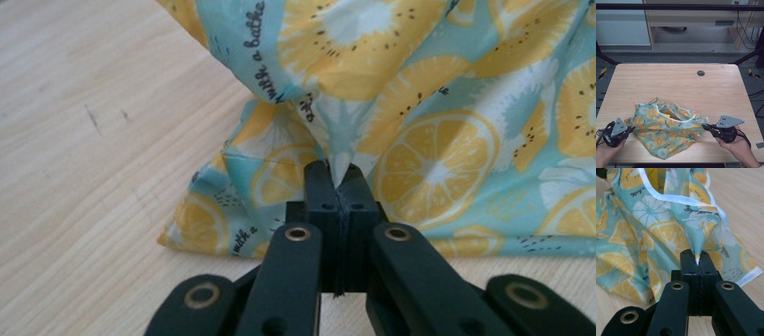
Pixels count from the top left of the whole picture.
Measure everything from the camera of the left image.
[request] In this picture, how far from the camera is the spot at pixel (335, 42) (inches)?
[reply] 3 in
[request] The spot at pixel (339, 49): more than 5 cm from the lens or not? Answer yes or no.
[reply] yes
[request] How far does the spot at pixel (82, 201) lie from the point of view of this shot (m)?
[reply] 0.19 m
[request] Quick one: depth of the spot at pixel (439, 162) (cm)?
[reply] 14 cm
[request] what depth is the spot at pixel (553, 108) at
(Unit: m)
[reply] 0.15 m
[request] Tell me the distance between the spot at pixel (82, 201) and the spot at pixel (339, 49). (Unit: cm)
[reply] 18 cm
